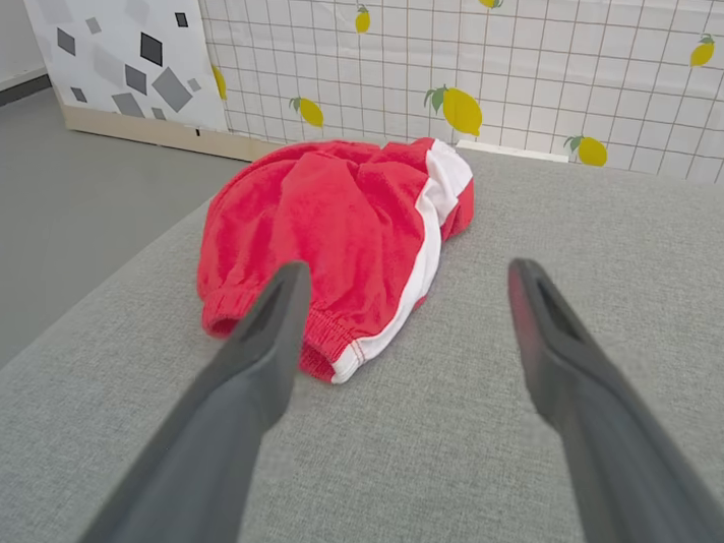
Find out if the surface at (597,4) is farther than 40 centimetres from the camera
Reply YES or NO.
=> YES
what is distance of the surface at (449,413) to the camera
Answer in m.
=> 0.242 metres
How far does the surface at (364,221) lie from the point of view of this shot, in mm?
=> 294 millimetres
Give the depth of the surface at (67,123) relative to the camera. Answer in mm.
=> 1424 millimetres
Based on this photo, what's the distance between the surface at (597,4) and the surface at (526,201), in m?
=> 0.584 metres
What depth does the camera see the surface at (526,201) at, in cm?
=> 38.0 centimetres
